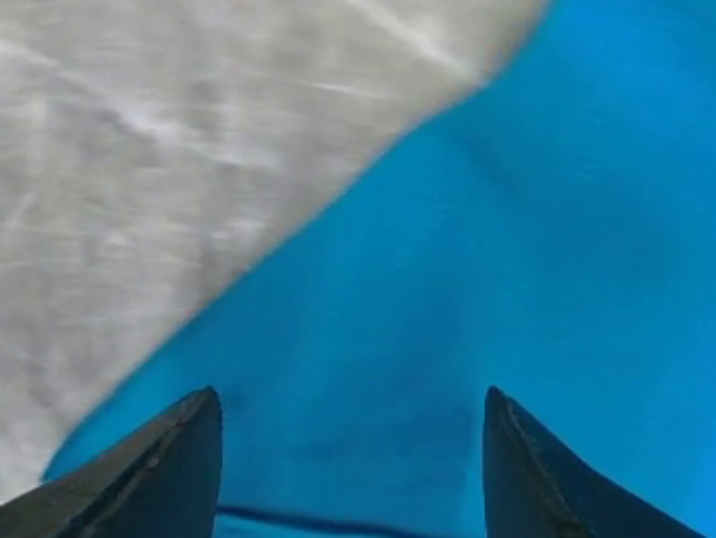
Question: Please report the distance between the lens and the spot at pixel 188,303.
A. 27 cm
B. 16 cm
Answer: B. 16 cm

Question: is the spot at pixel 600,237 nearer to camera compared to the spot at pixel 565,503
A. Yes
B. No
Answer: B. No

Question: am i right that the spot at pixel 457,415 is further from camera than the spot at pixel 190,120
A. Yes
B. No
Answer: A. Yes

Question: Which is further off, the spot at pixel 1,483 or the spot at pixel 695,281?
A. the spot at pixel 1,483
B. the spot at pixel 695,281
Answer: A. the spot at pixel 1,483

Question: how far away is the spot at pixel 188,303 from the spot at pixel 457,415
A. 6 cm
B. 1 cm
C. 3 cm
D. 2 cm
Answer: A. 6 cm

